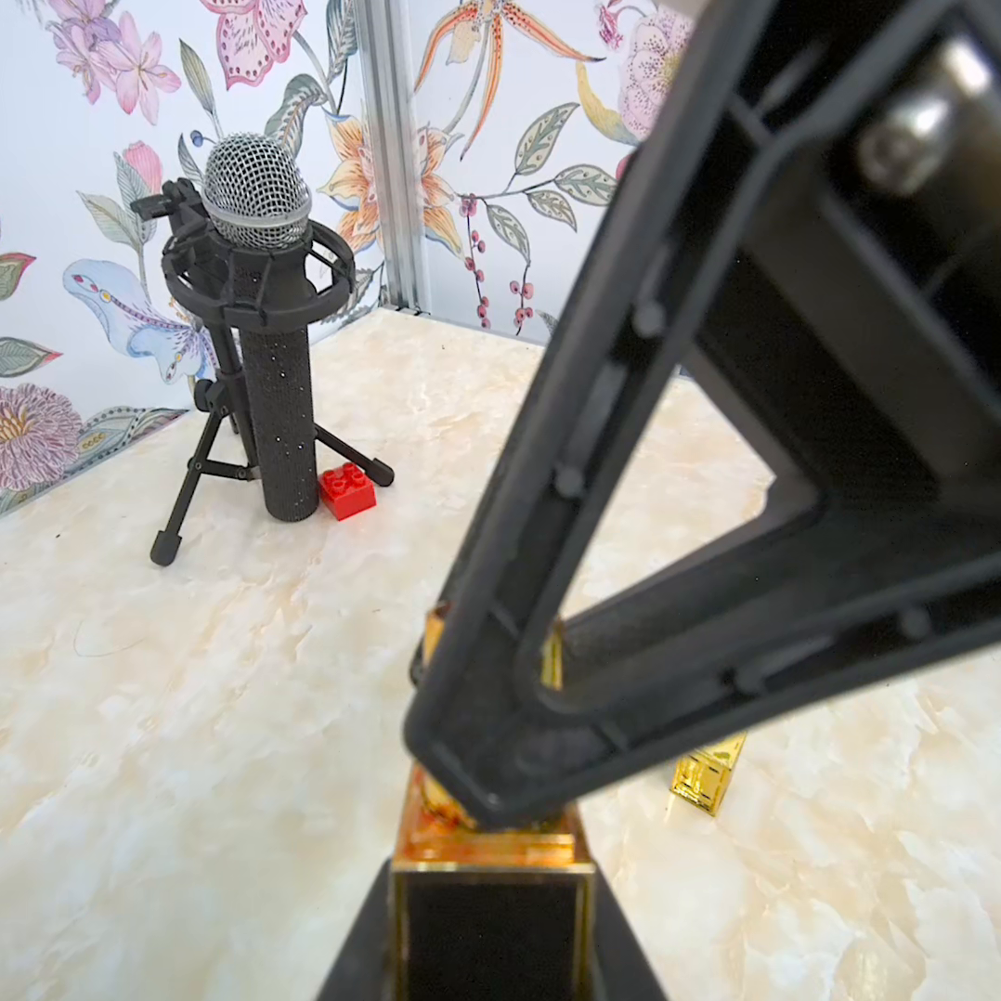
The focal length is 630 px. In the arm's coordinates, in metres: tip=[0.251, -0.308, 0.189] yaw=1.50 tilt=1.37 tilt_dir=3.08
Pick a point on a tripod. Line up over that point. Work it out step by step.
Tripod: at (257, 316)
Spot straight below the gripper: below the picture
Error right in the picture ≈ -0.119 m
Error up in the picture ≈ 0.267 m
Picture right, in the arm's axes = (cos(yaw), sin(yaw)) = (cos(1.50), sin(1.50)) = (0.071, 0.997)
Picture up, in the arm's axes = (-sin(yaw), cos(yaw)) = (-0.997, 0.071)
Move = error right · picture right + error up · picture up = -0.119 · (0.071, 0.997) + 0.267 · (-0.997, 0.071) = (-0.275, -0.100) m
New position = tip + move = (0.251, -0.308) + (-0.275, -0.100) = (-0.024, -0.408) m
Length of the move = √((-0.275)² + (-0.100)²) = 0.293 m
Lined up already (within 0.02 m)? 0.293 ≥ 0.02, so no
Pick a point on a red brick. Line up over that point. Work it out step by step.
Red brick: at (350, 492)
Spot straight below the gripper: below the picture
Error right in the picture ≈ -0.110 m
Error up in the picture ≈ 0.337 m
Picture right, in the arm's axes = (cos(yaw), sin(yaw)) = (cos(1.50), sin(1.50)) = (0.071, 0.997)
Picture up, in the arm's axes = (-sin(yaw), cos(yaw)) = (-0.997, 0.071)
Move = error right · picture right + error up · picture up = -0.110 · (0.071, 0.997) + 0.337 · (-0.997, 0.071) = (-0.344, -0.086) m
New position = tip + move = (0.251, -0.308) + (-0.344, -0.086) = (-0.093, -0.394) m
Length of the move = √((-0.344)² + (-0.086)²) = 0.355 m
Lined up already (within 0.02 m)? 0.355 ≥ 0.02, so no
